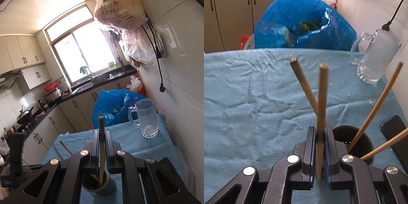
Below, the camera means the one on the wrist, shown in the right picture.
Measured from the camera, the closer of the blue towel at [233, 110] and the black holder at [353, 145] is the black holder.
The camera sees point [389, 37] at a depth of 0.304 m.
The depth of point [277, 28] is 0.567 m.
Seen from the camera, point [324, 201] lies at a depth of 0.221 m.
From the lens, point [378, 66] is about 0.348 m away.
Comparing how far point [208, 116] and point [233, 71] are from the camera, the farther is point [233, 71].
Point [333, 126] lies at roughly 0.309 m from the camera.
